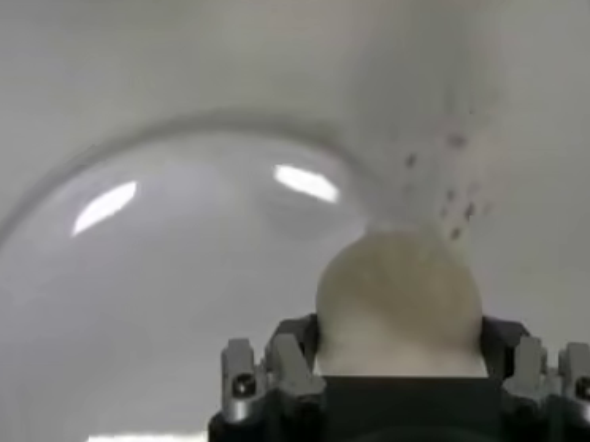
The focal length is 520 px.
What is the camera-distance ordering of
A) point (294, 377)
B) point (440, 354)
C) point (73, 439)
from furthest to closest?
1. point (73, 439)
2. point (440, 354)
3. point (294, 377)

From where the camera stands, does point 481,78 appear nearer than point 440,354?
No

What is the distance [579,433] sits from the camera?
0.137 m

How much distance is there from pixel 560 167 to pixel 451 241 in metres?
0.105

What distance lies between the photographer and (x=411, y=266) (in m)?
0.221

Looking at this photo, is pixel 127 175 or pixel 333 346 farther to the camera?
pixel 127 175

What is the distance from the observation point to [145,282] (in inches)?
13.38

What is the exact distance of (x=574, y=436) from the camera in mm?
136

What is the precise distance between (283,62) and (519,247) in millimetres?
212

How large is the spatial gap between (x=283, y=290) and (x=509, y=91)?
8.62 inches

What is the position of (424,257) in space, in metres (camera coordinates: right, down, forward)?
(0.057, 0.016, 0.223)

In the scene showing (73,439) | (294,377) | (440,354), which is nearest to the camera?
(294,377)

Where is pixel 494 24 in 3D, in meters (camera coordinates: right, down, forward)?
(0.149, -0.148, 0.367)

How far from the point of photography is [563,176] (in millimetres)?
362

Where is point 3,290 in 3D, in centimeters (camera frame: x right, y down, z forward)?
(-16.7, 4.0, 33.1)

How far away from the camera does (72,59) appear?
350 mm

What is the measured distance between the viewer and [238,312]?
34.2 cm

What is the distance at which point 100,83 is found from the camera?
350 mm

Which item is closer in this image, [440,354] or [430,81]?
[440,354]

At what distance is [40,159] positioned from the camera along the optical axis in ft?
1.126

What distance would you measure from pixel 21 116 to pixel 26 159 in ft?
0.090

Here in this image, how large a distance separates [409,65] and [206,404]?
0.264 metres

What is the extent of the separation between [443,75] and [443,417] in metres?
0.278
